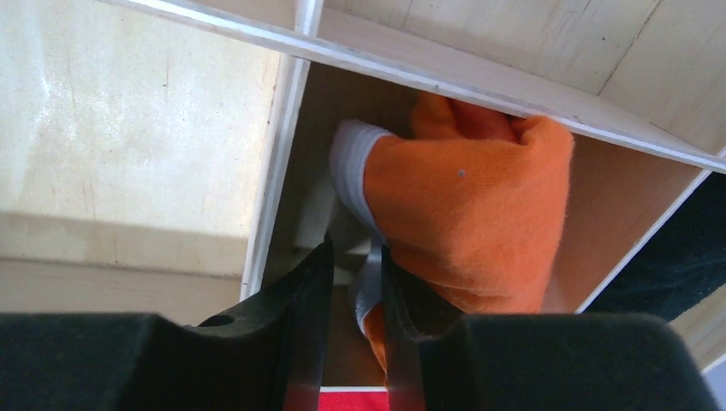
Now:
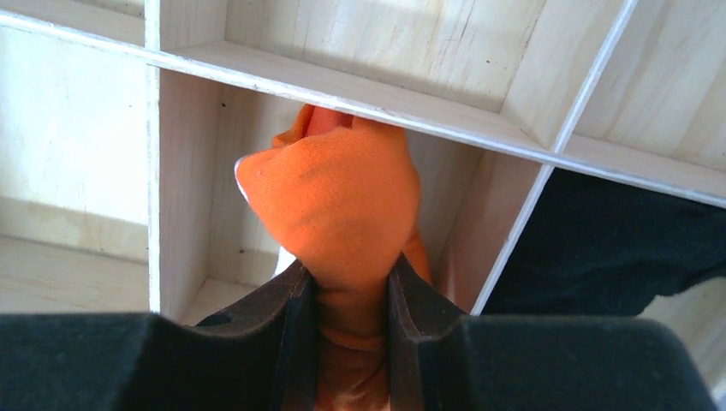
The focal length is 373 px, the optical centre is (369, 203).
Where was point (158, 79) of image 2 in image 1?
[305, 77]
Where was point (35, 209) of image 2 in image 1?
[19, 220]
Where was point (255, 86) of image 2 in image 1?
[436, 88]
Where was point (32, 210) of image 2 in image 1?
[14, 222]
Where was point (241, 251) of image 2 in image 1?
[295, 250]
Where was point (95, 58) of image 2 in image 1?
[113, 17]
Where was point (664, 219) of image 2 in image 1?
out of view
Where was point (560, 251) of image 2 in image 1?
[684, 250]
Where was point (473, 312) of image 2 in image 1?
[576, 311]
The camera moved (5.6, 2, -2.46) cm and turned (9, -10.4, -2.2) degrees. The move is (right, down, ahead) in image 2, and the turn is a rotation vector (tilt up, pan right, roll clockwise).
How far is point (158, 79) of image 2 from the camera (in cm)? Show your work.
In image 1: (305, 77)
Lens distortion: small
With the camera's turn undone = (305, 77) rotated by (-9, 10.4, 2.2) degrees = (378, 140)
Disparity in x = 378 - 158 = 220 px
Pixels from centre = 378 - 369 = 9 px
Depth = (focal length * move right - pixels from centre * move ahead) / disparity = (373 * 5.6 - 9 * (-2.46)) / 220 = (2088.8 - (-22.14)) / 220 = 2110.94 / 220 = 9.6 cm
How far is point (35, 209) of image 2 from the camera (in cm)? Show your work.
In image 1: (19, 220)
Lens distortion: small
With the camera's turn undone = (19, 220) rotated by (-9, 10.4, 2.2) degrees = (123, 263)
Disparity in x = 123 - 35 = 88 px
Pixels from centre = 123 - 369 = -246 px
Depth = (focal length * move right - pixels from centre * move ahead) / disparity = (373 * 5.6 - (-246) * (-2.46)) / 88 = (2088.8 - 605.16) / 88 = 1483.64 / 88 = 16.9 cm
